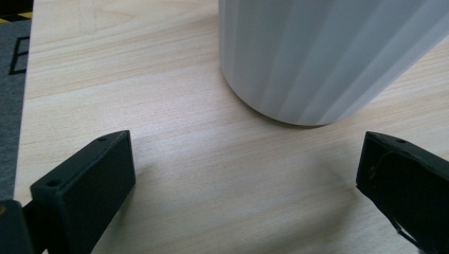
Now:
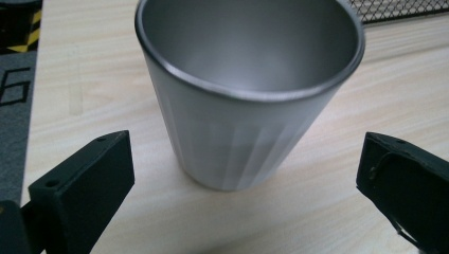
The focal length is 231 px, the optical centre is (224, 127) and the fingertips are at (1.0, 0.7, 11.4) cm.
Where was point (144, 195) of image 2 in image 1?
[183, 131]
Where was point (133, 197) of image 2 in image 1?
[169, 132]
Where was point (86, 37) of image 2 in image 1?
out of view
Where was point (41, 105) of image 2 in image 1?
[44, 22]
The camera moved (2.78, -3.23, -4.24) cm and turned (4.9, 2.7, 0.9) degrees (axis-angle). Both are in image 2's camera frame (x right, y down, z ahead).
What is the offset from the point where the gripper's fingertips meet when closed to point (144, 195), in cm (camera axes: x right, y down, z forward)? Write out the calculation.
Same point in image 1: (183, 131)
Lens distortion: small
With the camera's turn undone = (183, 131) rotated by (-4.9, -2.7, -0.9) degrees = (172, 152)
Shift in y = 152 − 195 = -43 px
Pixels from centre = 152 − 127 = 25 px
Depth = (focal length × move down − pixels from centre × move ahead) ÷ shift = (231 × (-3.23) − 25 × (-4.24)) ÷ (-43) = (-746.13 − (-106)) ÷ (-43) = -640.13 ÷ (-43) = 14.9 cm
Right of the camera = (x − centre x) × depth ÷ focal length = (144 − 224) × 14.9 ÷ 231 = -5.2 cm
Down from the camera = (y − centre y) × depth ÷ focal length = (195 − 127) × 14.9 ÷ 231 = 4.4 cm
Offset = (right, down, depth) − fingertips = (-5.2, 4.4, 14.9) − (1.0, 0.7, 11.4) = (-6.2, 3.7, 3.5) cm
If I closed now, would that point be between the fingertips? no
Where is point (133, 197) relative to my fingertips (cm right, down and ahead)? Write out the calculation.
Same point in image 1: (169, 132)
Lens distortion: small
With the camera's turn undone = (169, 132) rotated by (-4.9, -2.7, -0.9) degrees = (157, 153)
Shift in y = 153 − 197 = -44 px
Pixels from centre = 153 − 127 = 26 px
Depth = (focal length × move down − pixels from centre × move ahead) ÷ shift = (231 × (-3.23) − 26 × (-4.24)) ÷ (-44) = (-746.13 − (-110.24)) ÷ (-44) = -635.89 ÷ (-44) = 14.5 cm
Right of the camera = (x − centre x) × depth ÷ focal length = (133 − 224) × 14.5 ÷ 231 = -5.7 cm
Down from the camera = (y − centre y) × depth ÷ focal length = (197 − 127) × 14.5 ÷ 231 = 4.4 cm
Offset = (right, down, depth) − fingertips = (-5.7, 4.4, 14.5) − (1.0, 0.7, 11.4) = (-6.7, 3.7, 3.1) cm
If I closed now, would that point be between the fingertips? no
